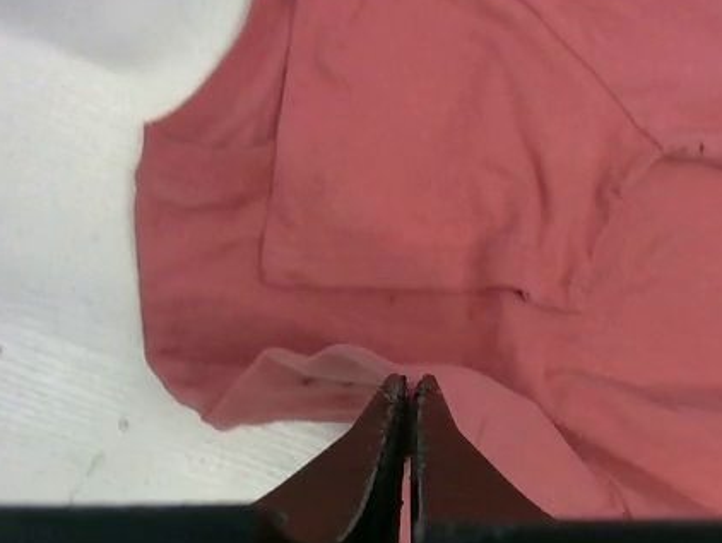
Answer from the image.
How far does the camera sit from the spot at (x=100, y=444), in m? A rough figure will do.
=> 0.32
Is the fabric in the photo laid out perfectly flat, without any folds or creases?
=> No, it has several folds and creases.
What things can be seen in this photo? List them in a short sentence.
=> A reddish-pink piece of clothing, a white surface and the dark fingers of a gripper are in view.
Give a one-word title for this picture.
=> Laundry
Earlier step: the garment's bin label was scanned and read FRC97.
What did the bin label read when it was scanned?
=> The bin label read FRC97.
